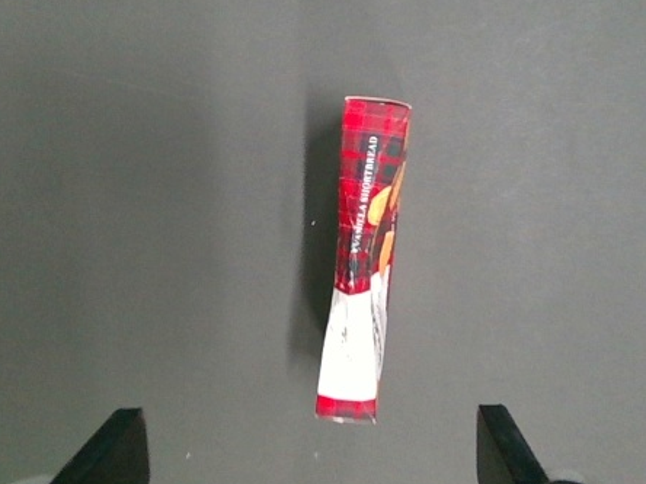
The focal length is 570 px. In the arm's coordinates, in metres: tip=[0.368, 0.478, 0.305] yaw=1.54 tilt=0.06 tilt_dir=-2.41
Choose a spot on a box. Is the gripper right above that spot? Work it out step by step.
Box: pixel (363, 259)
Where the gripper would land: (341, 277)
Error right in the image ~ 0.014 m
Error up in the image ~ 0.011 m
Image right, in the arm's axes = (cos(yaw), sin(yaw)) = (cos(1.54), sin(1.54)) = (0.031, 1.000)
Image up, in the arm's axes = (-sin(yaw), cos(yaw)) = (-1.000, 0.031)
Move = error right * image right + error up * image up = 0.014 * (0.031, 1.000) + 0.011 * (-1.000, 0.031) = (-0.011, 0.014) m
Goal = tip + move = (0.368, 0.478) + (-0.011, 0.014) = (0.357, 0.492) m
Length of the move = sqrt((-0.011)**2 + 0.014**2) = 0.018 m
Lined up (within 0.02 m)? 0.018 < 0.02, so yes
